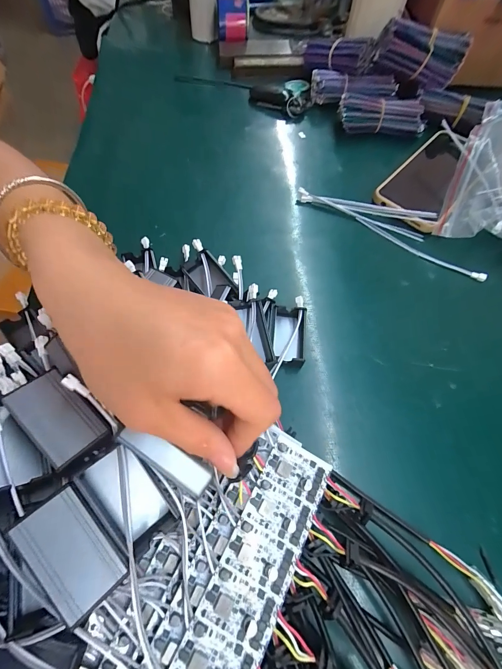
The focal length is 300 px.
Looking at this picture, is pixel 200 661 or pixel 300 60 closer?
pixel 200 661

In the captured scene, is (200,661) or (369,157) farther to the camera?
(369,157)

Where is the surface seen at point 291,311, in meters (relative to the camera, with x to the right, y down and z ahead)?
(0.038, -0.022, 0.285)

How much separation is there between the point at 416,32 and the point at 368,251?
0.988 ft

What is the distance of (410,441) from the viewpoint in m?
0.244

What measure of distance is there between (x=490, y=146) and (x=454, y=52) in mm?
192

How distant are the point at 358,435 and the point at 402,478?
43 mm

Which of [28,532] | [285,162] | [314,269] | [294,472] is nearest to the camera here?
[28,532]

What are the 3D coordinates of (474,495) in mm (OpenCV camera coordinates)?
(168, 121, 228)

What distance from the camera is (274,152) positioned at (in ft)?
1.283

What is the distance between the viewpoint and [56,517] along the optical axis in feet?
0.468

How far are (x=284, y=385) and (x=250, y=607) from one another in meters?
0.147

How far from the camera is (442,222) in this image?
33.1cm

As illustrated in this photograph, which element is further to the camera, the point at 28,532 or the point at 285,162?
the point at 285,162

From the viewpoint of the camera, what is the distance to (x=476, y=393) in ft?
0.872

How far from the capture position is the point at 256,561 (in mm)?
170

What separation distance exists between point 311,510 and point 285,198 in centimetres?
31.6

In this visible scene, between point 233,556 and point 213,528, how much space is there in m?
0.018

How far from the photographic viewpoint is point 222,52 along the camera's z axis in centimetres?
44.4

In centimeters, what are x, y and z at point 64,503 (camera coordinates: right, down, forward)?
(-8.9, 8.1, 14.5)

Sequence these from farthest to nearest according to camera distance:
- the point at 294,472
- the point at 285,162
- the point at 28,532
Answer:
1. the point at 285,162
2. the point at 294,472
3. the point at 28,532

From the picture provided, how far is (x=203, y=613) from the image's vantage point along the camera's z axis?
6.16 inches

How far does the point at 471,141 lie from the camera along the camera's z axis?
0.319 meters
